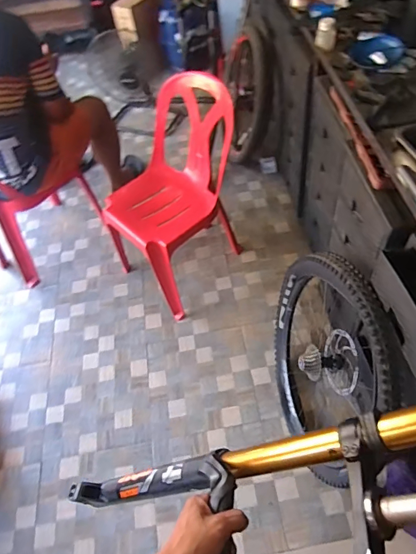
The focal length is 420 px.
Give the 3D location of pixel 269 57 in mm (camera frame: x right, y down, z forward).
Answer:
(283, -1011, 1921)

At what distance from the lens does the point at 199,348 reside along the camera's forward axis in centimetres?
169.2

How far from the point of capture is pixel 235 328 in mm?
1775

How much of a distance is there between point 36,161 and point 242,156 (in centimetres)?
103.3

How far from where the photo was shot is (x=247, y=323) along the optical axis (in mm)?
1778

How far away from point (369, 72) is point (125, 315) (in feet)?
4.252

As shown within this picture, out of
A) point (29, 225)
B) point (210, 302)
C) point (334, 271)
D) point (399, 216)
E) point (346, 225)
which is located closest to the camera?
point (399, 216)

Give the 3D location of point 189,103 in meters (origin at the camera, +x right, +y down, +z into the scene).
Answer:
(-0.064, -0.625, 1.511)

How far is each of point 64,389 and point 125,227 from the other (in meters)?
0.677

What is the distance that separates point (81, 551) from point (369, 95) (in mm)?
1608

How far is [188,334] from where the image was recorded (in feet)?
5.738

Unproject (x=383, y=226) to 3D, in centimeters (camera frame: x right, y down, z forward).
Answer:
(44.0, -12.8, 103.3)

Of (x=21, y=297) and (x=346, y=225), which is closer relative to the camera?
(x=346, y=225)

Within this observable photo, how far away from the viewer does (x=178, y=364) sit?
1673mm

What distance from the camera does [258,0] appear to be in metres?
2.152

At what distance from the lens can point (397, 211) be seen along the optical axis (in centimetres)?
100.3

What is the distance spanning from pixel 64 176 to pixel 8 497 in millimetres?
1211

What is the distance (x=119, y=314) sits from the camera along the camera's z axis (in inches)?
73.08

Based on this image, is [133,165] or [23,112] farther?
[133,165]

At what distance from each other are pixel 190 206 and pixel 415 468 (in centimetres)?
114.5

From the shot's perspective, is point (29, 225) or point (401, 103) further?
point (29, 225)

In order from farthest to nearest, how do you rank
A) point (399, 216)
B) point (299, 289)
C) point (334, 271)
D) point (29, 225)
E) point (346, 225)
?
point (29, 225) > point (299, 289) > point (346, 225) > point (334, 271) > point (399, 216)

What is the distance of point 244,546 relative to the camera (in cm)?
129.5
